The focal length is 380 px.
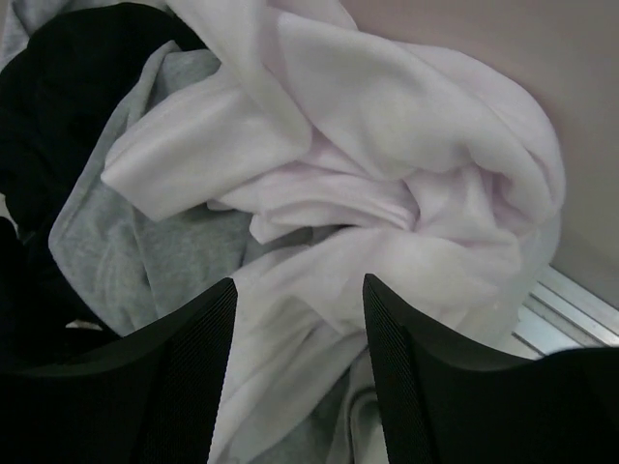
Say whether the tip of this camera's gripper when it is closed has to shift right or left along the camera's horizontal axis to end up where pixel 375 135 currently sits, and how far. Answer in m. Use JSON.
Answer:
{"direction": "right", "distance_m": 0.029}

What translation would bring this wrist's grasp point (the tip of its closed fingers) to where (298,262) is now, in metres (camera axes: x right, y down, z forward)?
(-0.001, -0.006, 0.041)

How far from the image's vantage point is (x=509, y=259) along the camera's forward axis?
153mm

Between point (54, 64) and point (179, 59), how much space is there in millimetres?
80

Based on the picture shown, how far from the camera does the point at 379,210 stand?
0.553ft

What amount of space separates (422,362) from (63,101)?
0.23m

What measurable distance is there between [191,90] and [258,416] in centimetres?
15.9

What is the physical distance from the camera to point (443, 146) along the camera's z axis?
12.9 centimetres

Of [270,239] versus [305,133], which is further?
[270,239]

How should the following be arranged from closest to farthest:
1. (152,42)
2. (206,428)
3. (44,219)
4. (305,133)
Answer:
(206,428)
(305,133)
(152,42)
(44,219)

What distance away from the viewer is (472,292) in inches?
6.12

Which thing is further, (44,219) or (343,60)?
(44,219)

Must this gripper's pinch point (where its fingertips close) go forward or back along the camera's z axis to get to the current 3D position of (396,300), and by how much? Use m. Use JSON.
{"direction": "back", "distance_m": 0.034}

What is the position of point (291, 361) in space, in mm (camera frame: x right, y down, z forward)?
(-10, 62, 187)

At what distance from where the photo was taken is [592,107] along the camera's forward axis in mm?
120

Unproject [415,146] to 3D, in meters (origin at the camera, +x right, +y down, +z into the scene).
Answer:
(0.037, -0.031, 0.134)

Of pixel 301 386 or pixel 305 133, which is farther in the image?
pixel 301 386

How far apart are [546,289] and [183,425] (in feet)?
0.81

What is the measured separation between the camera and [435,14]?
5.17 inches

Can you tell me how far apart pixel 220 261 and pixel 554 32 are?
16.7 cm

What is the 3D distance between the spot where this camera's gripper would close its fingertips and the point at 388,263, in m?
0.04

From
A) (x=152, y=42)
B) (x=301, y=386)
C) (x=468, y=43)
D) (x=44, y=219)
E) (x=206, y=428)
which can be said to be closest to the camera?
(x=206, y=428)

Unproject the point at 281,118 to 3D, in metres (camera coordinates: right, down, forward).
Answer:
(-0.012, -0.046, 0.151)

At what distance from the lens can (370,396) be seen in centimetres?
17.6

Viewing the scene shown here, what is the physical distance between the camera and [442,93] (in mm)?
120

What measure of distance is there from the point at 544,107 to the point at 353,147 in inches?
2.74

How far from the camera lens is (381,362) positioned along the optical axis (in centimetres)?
11.4
